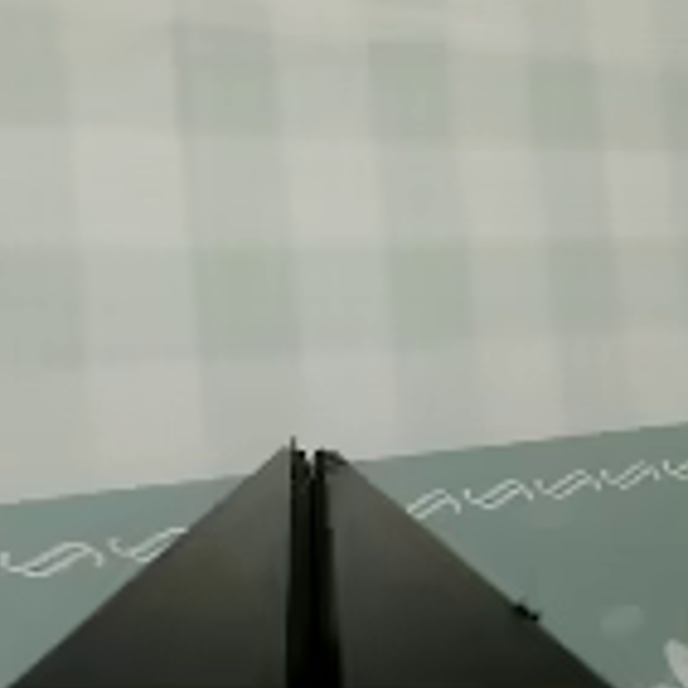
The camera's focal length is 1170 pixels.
What depth would a depth sensor at the camera report for point <622, 322>? Give it in inches.
Answer: Maybe 19.1 inches.
How far off is point <94, 7> from point <627, 598>? Give it in inches.
Answer: My estimate is 12.0 inches.
Which has the larger distance to the camera, point <457, 46> or point <186, 496>?
Answer: Point <457, 46>, by depth.
Let me know the depth of point <94, 7>. Give it in inches.
Answer: Maybe 14.9 inches.
Give the depth of point <196, 341> relative to the camera. Give it in inches.
Answer: 15.2 inches from the camera.
